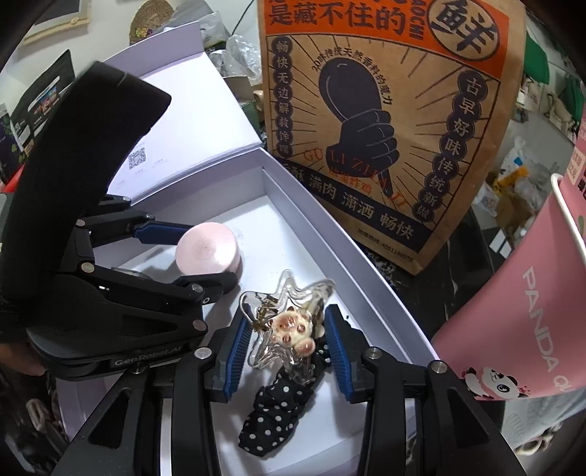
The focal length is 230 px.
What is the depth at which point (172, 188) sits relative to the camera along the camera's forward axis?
0.165 metres

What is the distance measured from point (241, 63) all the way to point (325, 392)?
0.405 meters

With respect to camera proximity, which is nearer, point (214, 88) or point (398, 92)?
point (398, 92)

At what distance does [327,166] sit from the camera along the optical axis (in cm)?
15.0

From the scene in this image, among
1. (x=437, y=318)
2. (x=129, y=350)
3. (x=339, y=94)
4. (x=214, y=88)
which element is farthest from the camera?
(x=214, y=88)

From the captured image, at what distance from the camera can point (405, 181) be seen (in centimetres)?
11.5

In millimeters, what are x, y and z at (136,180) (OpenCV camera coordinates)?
(-133, -61, 158)

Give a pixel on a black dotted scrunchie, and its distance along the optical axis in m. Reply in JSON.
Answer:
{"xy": [278, 410], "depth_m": 0.096}

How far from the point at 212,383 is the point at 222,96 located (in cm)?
24.1

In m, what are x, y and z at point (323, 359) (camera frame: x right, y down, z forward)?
(0.020, 0.062, 0.117)

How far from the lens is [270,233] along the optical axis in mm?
192

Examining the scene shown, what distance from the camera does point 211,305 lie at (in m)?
0.159

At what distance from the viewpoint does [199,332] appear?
115 mm

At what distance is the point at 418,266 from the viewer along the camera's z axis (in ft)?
0.491

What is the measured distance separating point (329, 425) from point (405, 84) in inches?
7.58

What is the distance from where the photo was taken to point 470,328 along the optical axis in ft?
0.253

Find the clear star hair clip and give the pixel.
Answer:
(282, 326)

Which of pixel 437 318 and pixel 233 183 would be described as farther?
pixel 233 183

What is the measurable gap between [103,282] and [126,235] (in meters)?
0.065
